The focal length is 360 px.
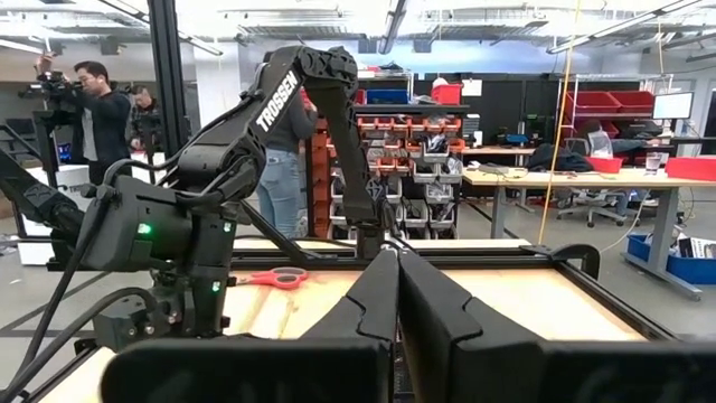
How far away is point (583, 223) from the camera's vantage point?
12.108 feet

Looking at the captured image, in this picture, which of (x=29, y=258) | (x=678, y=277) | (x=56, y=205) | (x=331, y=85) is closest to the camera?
(x=331, y=85)

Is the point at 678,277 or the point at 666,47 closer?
the point at 678,277

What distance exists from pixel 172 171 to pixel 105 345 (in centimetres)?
17.1

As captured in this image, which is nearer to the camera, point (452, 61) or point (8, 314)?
point (8, 314)

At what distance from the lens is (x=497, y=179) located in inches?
88.13

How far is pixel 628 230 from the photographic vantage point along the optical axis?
11.278 ft

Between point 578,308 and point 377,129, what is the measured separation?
174.8 cm

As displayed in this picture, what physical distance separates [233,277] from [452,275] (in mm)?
396

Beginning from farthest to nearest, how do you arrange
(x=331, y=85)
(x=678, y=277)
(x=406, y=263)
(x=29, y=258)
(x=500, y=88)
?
(x=500, y=88) > (x=29, y=258) > (x=678, y=277) > (x=331, y=85) > (x=406, y=263)

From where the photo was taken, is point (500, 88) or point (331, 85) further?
point (500, 88)

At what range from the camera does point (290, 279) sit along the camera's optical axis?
65.4 cm

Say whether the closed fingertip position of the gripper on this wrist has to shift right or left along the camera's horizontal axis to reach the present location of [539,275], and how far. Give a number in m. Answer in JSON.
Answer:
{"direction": "right", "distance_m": 0.327}

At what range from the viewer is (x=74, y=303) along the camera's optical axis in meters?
2.249

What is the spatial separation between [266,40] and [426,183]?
3663 mm

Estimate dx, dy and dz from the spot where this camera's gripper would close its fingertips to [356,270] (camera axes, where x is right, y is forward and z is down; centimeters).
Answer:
(-1.8, 59.7, 11.3)

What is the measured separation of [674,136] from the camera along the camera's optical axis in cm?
346.9

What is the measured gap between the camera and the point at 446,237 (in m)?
2.310

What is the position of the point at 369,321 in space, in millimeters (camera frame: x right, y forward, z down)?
(2, 63, 21)

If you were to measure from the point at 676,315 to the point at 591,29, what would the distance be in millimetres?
3855

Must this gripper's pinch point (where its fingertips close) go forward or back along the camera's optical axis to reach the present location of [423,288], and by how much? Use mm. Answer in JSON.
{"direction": "back", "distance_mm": 33}

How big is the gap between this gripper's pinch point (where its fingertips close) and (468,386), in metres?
0.059

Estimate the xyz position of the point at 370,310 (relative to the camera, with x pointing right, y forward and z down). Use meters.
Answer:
(0.002, 0.067, 0.020)

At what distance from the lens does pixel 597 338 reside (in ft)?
1.578

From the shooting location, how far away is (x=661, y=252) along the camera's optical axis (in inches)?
96.28

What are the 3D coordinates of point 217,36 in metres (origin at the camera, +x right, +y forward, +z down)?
(-1.843, 4.665, -2.152)

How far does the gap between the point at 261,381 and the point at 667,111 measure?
4705 millimetres
